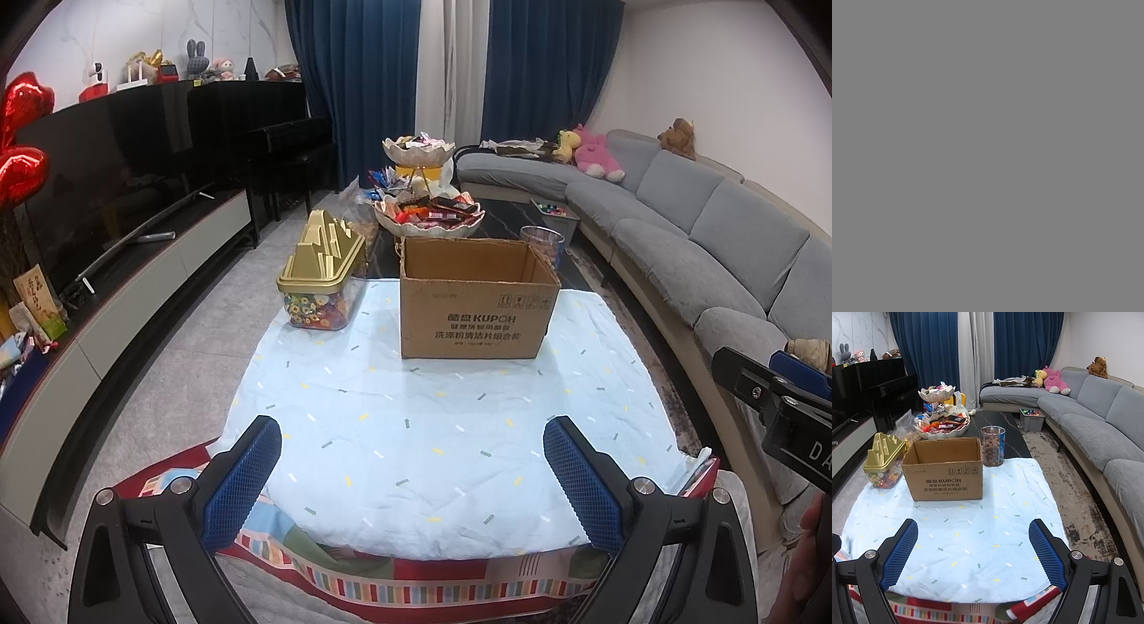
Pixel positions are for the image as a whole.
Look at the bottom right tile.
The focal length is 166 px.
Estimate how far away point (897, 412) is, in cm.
206.4
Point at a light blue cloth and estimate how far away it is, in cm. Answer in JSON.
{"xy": [965, 531], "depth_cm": 43.9}
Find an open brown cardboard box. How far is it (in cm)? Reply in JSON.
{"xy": [944, 471], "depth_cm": 45.4}
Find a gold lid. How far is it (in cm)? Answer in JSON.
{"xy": [884, 461], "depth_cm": 54.4}
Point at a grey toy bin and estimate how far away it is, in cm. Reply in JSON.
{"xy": [1032, 419], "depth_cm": 176.2}
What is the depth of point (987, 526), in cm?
44.7
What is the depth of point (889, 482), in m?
0.581
